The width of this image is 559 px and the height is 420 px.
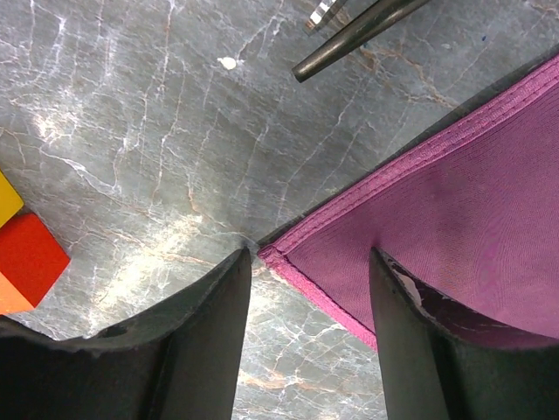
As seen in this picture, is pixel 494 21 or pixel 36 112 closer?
pixel 494 21

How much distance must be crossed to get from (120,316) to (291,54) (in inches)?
5.44

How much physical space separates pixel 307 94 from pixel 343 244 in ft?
0.198

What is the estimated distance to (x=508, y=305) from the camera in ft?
0.527

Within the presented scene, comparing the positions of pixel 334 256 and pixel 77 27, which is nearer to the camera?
pixel 77 27

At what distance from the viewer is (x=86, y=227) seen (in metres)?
0.148

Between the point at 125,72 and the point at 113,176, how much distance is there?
1.47 inches

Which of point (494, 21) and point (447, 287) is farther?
point (447, 287)

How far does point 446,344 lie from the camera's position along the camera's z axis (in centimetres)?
6.0

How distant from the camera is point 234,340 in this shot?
0.385 feet

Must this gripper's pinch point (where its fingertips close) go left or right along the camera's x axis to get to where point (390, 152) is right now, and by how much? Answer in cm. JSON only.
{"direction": "right", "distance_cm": 2.6}

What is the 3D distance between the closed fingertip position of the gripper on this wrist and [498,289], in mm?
85

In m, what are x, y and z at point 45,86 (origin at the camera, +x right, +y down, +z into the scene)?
(-0.069, -0.037, 0.118)

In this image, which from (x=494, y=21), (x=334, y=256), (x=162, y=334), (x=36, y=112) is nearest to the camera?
(x=162, y=334)

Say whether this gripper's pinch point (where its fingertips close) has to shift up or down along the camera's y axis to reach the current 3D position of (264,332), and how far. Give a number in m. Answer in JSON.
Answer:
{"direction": "down", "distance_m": 0.038}

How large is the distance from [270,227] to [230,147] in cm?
3.5

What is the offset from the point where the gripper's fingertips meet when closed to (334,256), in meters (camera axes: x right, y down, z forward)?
(0.011, 0.000, 0.001)

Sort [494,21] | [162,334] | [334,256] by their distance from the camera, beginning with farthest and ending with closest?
[334,256], [494,21], [162,334]

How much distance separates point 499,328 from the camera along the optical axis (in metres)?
0.071

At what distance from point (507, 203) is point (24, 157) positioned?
0.169m

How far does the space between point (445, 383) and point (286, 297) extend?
108 millimetres

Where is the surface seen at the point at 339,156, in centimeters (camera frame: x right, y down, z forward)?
(2.0, -1.8, 12.5)

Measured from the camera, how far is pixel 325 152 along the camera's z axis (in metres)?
0.124

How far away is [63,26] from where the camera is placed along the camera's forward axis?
0.355ft

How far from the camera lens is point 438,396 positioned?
0.064 m

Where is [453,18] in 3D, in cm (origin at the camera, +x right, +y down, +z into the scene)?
(4.7, -5.2, 9.8)

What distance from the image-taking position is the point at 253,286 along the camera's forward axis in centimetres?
16.2
